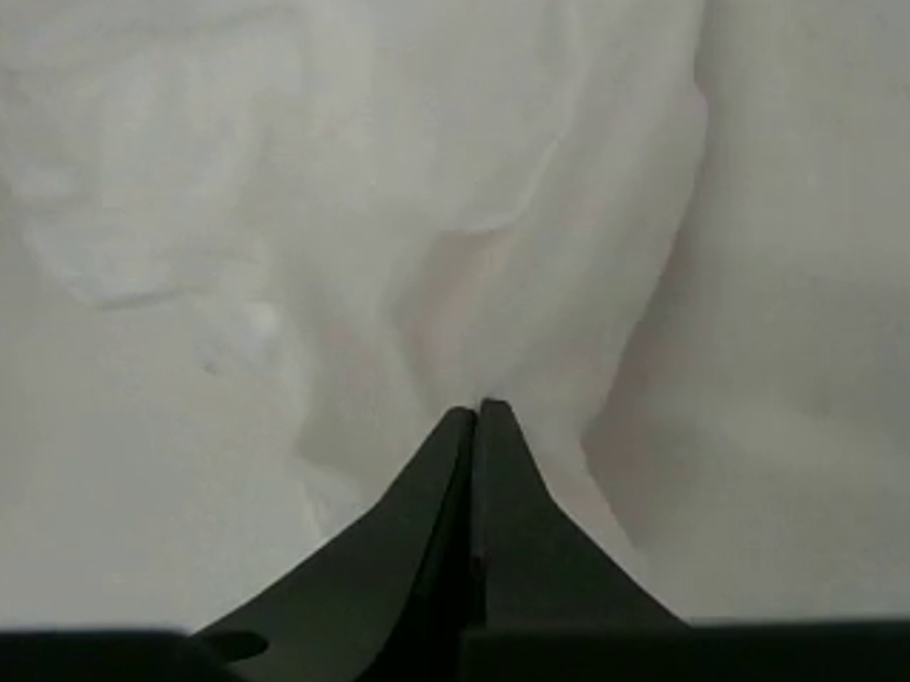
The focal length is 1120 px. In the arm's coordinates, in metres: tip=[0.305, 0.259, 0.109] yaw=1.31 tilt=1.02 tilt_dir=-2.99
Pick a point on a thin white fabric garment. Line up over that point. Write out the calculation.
Thin white fabric garment: at (325, 63)
Spot straight below the gripper: (728, 388)
Offset right in the image: about -0.099 m
Offset up in the image: about 0.075 m
Image right, in the arm's axes = (cos(yaw), sin(yaw)) = (cos(1.31), sin(1.31)) = (0.258, 0.966)
Image up, in the arm's axes = (-sin(yaw), cos(yaw)) = (-0.966, 0.258)
Move = offset right * image right + offset up * image up = -0.099 * (0.258, 0.966) + 0.075 * (-0.966, 0.258) = (-0.098, -0.076) m
Target = tip + move = (0.305, 0.259) + (-0.098, -0.076) = (0.207, 0.183) m
Length of the move = sqrt((-0.098)^2 + (-0.076)^2) = 0.124 m
Lined up before the move (within 0.02 m)? 0.124 >= 0.02, so no
